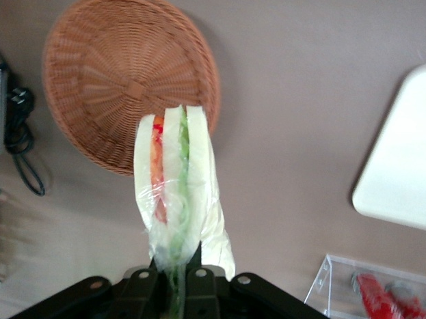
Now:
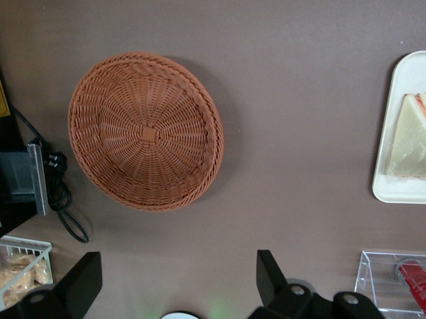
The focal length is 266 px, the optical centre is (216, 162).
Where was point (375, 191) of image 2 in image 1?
[354, 199]
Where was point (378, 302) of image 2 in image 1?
[328, 306]
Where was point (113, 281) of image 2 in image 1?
[64, 241]
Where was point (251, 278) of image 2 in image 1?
hidden
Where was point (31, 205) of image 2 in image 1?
out of view
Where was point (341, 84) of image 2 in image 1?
[350, 83]
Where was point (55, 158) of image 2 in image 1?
[21, 93]
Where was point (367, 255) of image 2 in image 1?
[330, 260]
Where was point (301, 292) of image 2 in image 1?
on the gripper
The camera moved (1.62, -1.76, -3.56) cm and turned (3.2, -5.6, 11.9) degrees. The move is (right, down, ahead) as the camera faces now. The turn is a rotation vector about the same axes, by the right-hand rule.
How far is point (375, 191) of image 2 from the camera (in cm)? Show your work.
Match in image 1: (354, 199)
Lens distortion: small
Corrected for the turn = (354, 199) rotated by (-3.2, 5.6, -11.9) degrees = (396, 183)
Parallax in x = 396 - 375 = 21 px
Pixels from centre = 396 - 216 = 180 px
Depth = (focal length * move right - pixels from centre * move ahead) / parallax = (266 * 1.62 - 180 * (-3.56)) / 21 = (430.92 - (-640.8)) / 21 = 1071.72 / 21 = 51.0 cm
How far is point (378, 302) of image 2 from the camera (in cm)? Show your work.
Match in image 1: (328, 306)
Lens distortion: small
Corrected for the turn = (328, 306) rotated by (-3.2, 5.6, -11.9) degrees = (396, 303)
Parallax in x = 396 - 378 = 18 px
Pixels from centre = 396 - 216 = 180 px
Depth = (focal length * move right - pixels from centre * move ahead) / parallax = (266 * 1.62 - 180 * (-3.56)) / 18 = (430.92 - (-640.8)) / 18 = 1071.72 / 18 = 59.5 cm
